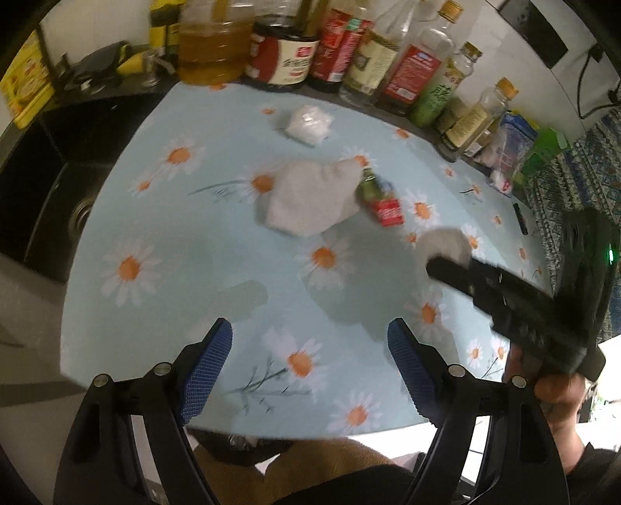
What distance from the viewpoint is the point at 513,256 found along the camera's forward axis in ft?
1.102

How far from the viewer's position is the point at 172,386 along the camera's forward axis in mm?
64

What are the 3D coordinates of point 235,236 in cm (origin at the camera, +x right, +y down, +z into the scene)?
(-6.9, -2.1, 21.0)

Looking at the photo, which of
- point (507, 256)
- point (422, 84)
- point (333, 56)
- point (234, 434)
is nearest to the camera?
point (234, 434)

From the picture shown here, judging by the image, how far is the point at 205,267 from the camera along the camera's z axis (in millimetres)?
193

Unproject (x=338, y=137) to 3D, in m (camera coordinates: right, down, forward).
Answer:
(0.036, -0.164, 0.292)

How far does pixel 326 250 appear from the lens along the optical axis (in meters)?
0.230

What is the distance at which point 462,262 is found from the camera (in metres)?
0.148

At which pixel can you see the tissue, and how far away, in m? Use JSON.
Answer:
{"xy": [311, 198], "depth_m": 0.201}

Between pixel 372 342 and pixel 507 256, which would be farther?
pixel 507 256

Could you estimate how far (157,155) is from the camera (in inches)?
8.37

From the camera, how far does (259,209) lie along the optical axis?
0.737 feet

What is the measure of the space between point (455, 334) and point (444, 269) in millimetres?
152

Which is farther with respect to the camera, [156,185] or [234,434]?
[156,185]

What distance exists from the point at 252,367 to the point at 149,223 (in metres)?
0.163

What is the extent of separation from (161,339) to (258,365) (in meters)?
0.085

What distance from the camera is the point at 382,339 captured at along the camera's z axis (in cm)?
21.5

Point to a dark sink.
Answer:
(58, 194)

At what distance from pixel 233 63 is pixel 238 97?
0.070 m
